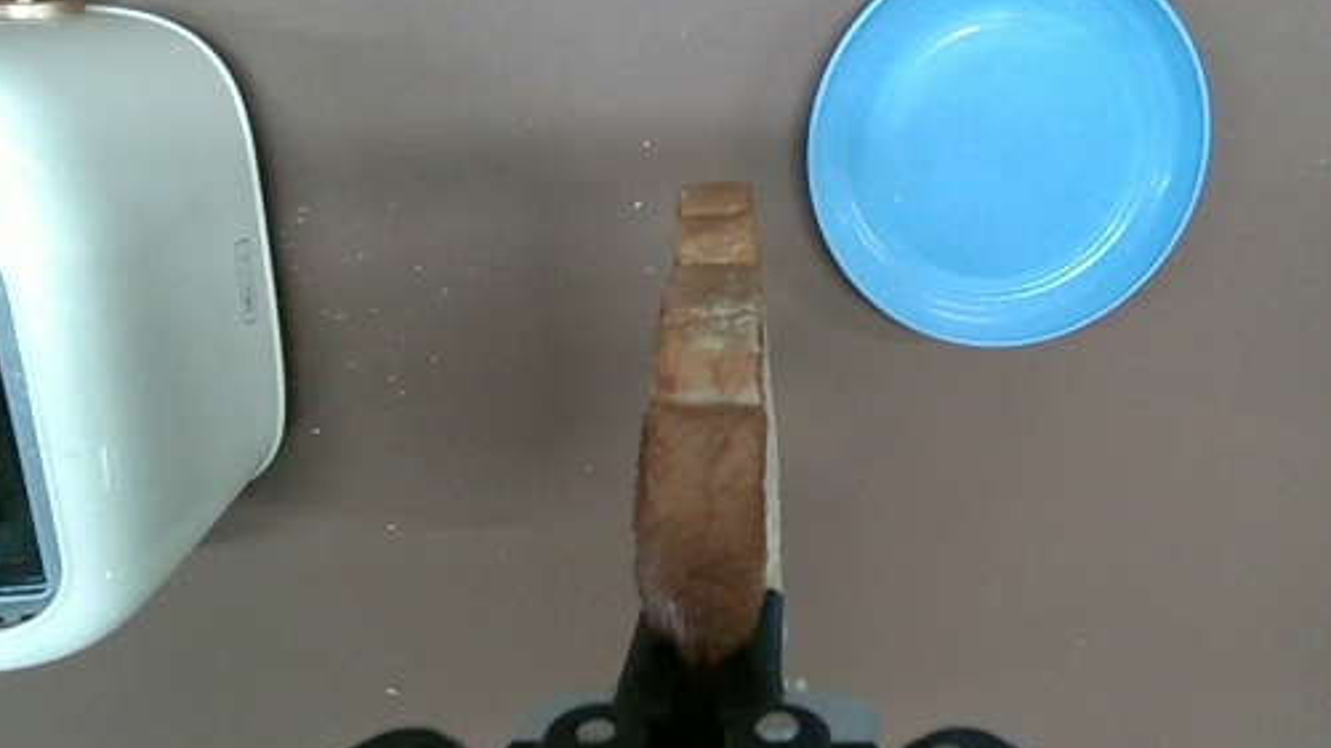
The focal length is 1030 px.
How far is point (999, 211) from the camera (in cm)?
51.9
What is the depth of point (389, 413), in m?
0.519
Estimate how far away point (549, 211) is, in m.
0.501
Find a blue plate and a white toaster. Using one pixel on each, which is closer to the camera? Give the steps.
Blue plate: pixel (1012, 110), depth ≈ 50.6 cm
White toaster: pixel (102, 403), depth ≈ 34.7 cm
Compare the depths: 34.7 < 50.6
Closer: white toaster
